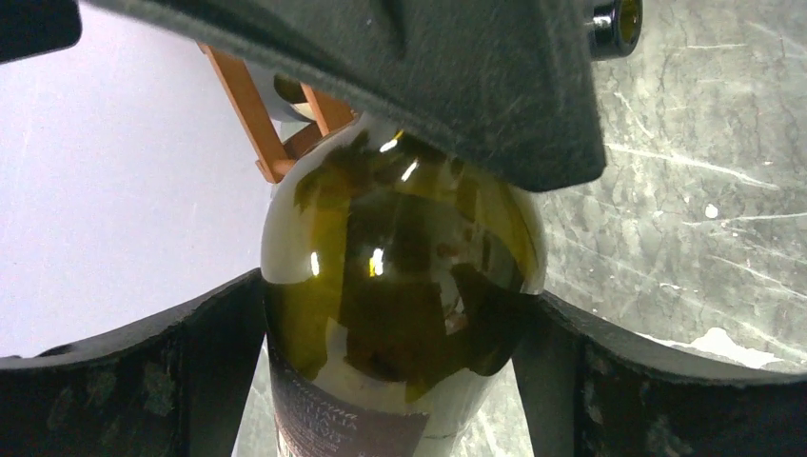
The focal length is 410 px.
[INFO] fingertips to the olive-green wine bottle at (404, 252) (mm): 72
